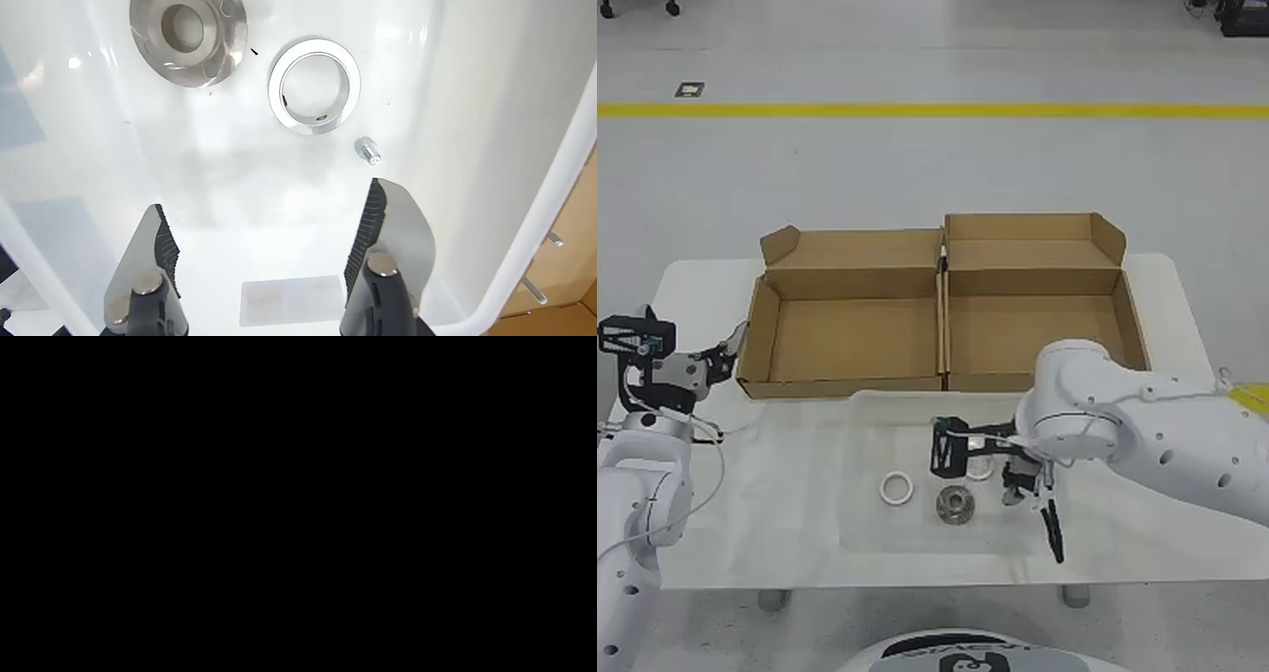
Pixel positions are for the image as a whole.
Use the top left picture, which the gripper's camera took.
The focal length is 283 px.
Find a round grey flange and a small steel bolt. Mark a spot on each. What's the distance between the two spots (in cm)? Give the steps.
Round grey flange: pixel (188, 28), depth ≈ 12.3 cm
Small steel bolt: pixel (367, 149), depth ≈ 17.7 cm
Difference across the image ≈ 10.5 cm
Depth difference = 17.7 - 12.3 = 5.4 cm
Straight-line distance = √(difference across the image² + depth difference²) = √(10.5² + 5.4²) = 11.8 cm
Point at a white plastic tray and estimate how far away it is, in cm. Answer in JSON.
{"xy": [567, 168], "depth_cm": 8.6}
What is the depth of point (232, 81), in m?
0.156
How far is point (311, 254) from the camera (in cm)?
23.6
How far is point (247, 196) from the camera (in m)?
0.200
